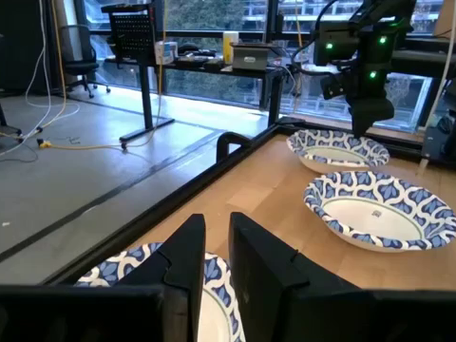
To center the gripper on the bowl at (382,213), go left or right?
right
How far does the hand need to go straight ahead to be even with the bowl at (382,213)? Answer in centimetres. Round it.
31
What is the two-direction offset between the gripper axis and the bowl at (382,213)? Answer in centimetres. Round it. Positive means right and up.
27, -15
